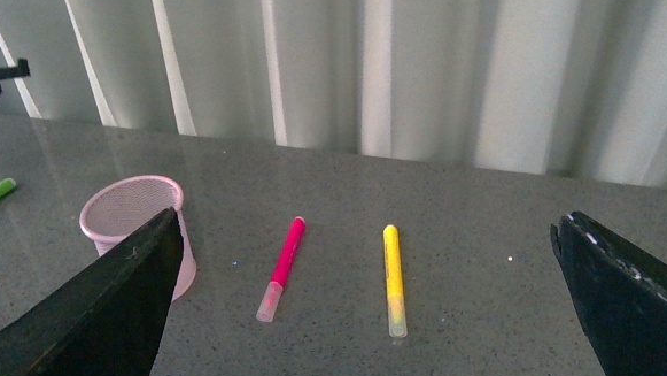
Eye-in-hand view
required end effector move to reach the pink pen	Left 2.1 inches; down 11.7 inches; forward 9.6 inches.
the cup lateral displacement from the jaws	Left 8.0 inches.
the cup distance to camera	17.7 inches.
